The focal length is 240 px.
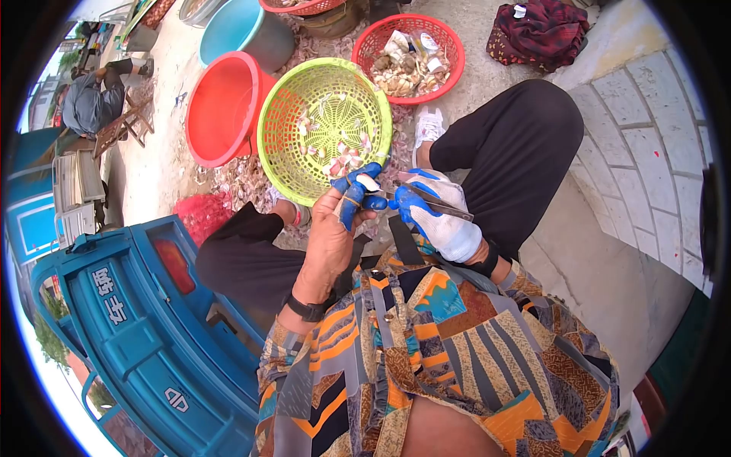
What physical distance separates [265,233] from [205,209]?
544mm

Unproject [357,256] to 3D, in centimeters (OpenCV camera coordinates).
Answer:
(-1.3, 6.1, 46.3)

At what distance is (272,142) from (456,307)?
1.856ft

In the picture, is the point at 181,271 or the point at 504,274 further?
the point at 181,271

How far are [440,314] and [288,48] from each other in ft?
3.551

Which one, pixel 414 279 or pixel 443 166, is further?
pixel 443 166

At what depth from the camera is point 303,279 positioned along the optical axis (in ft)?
1.041

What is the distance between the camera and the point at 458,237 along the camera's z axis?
10.96 inches

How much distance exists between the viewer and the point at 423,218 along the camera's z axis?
266 mm

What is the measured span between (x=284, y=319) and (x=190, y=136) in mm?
752

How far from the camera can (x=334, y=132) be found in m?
0.568

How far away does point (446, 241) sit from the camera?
281mm

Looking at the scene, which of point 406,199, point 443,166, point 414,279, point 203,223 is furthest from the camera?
point 203,223

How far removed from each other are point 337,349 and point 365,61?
0.809 m

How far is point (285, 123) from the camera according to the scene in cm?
57.7

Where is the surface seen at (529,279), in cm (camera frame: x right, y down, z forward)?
(25.7, 8.4, 29.0)

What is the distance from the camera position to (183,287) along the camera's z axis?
55.2 centimetres

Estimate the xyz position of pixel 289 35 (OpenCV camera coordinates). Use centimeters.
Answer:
(-31.0, -80.0, 71.1)

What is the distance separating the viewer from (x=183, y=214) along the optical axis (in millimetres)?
961

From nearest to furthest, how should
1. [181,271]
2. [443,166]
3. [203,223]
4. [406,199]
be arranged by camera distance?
[406,199] → [443,166] → [181,271] → [203,223]

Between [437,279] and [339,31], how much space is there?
3.070ft

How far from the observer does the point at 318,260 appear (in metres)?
0.302
